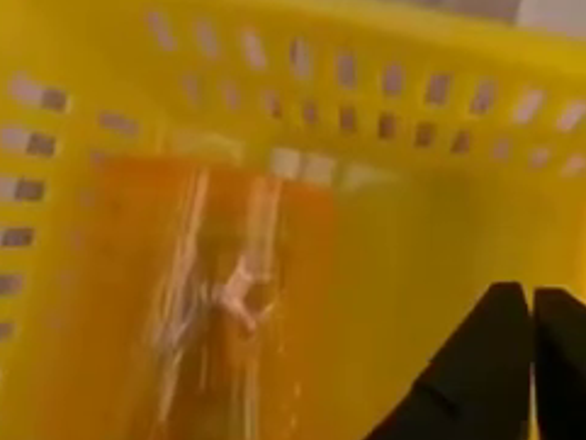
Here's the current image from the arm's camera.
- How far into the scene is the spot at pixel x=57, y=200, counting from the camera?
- about 13.8 cm
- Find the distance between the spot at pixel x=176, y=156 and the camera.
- about 14.8 cm
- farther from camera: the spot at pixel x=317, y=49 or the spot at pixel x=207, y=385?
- the spot at pixel x=207, y=385
